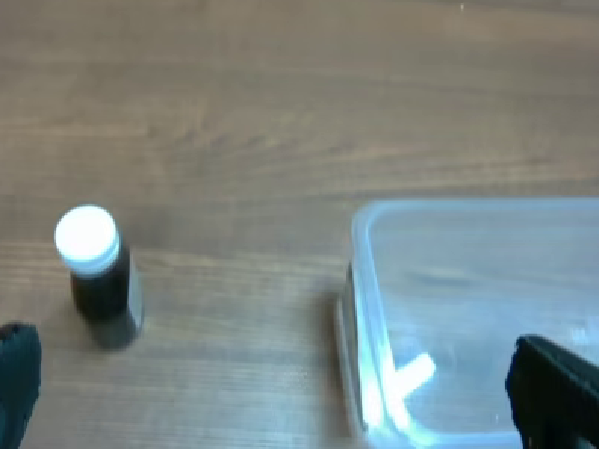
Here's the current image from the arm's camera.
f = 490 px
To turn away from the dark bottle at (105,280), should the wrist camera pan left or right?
Right.
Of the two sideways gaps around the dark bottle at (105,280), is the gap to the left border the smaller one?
Yes.
